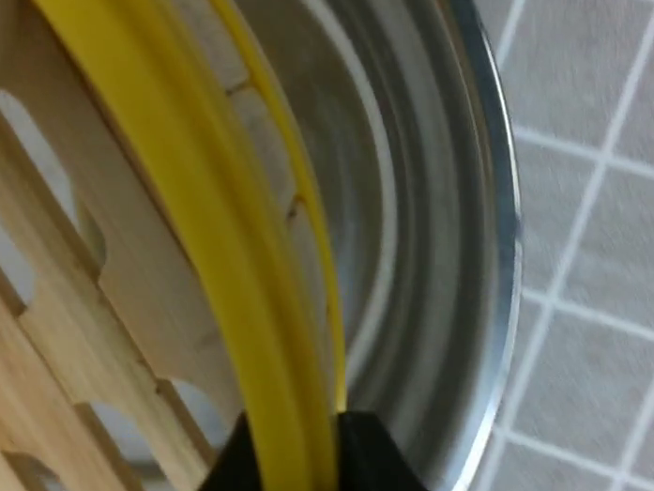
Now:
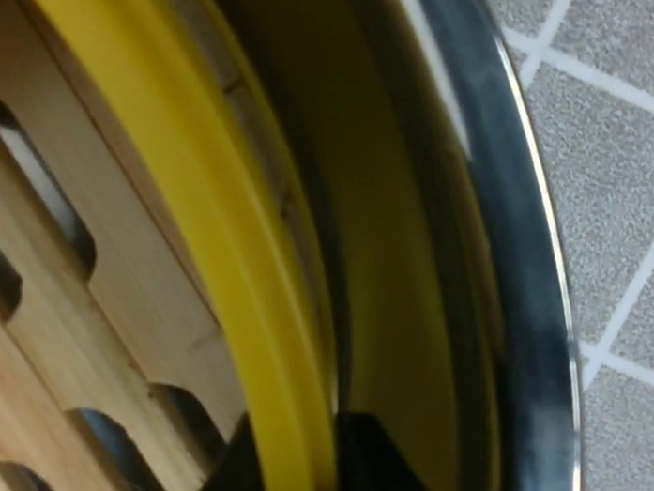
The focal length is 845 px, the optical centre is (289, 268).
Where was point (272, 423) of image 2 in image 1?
moved
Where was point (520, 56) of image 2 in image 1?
out of view
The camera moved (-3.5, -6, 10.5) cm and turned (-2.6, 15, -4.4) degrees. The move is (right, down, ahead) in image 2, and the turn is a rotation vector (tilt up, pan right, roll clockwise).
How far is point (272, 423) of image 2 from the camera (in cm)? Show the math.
In image 1: it moved, so can't triangulate
Depth ≈ 8.5 cm
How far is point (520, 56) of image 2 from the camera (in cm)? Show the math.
In image 1: out of view, so can't triangulate
Depth ≈ 16.0 cm
